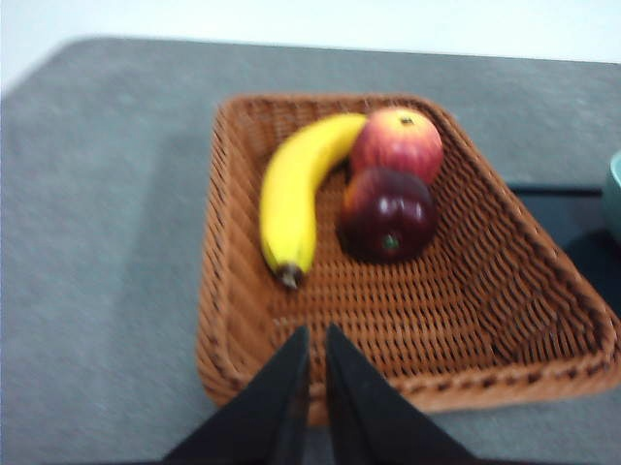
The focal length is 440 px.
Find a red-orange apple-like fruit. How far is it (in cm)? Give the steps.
Location: (398, 144)
Edge pixels: (357, 137), (442, 149)
Apparent size = √((442 - 357)² + (149 - 137)²) = 86 px
Physical size ≈ 6.2 cm
Distance = focal length × physical size / apparent size = 440 × 6.2 / 86 = 31.7 cm
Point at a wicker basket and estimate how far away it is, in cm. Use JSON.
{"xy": [466, 292], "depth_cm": 28.6}
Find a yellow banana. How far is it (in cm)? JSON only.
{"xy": [292, 194], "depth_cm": 28.5}
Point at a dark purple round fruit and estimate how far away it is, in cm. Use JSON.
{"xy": [387, 214], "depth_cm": 27.1}
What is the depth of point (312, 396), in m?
0.17
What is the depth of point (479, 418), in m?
0.23
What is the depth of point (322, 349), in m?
0.24
